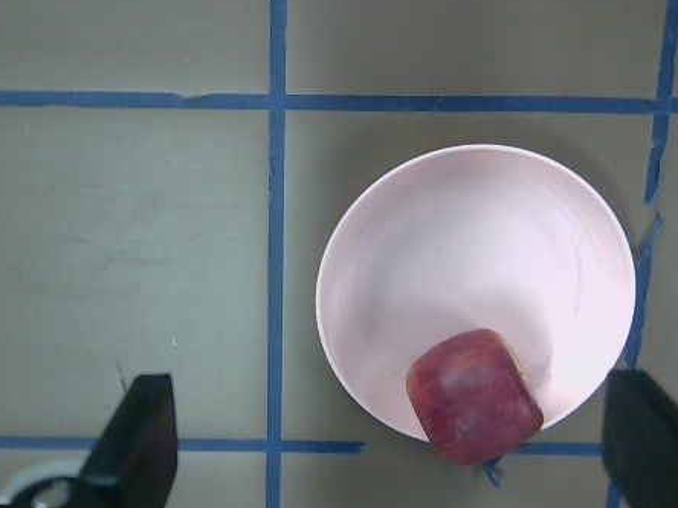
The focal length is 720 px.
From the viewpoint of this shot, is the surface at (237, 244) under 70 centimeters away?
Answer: yes
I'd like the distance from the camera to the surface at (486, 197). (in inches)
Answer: Looks like 17.8 inches.
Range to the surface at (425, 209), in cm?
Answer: Around 45.4 centimeters.
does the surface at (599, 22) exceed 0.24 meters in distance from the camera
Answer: yes
